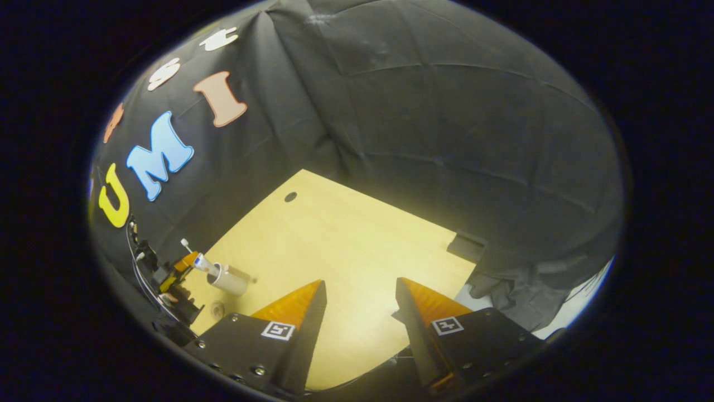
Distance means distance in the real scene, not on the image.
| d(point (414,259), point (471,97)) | 43.7 cm |
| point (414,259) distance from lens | 33.7 cm |
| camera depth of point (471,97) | 26.5 cm |
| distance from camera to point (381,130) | 54.3 cm |
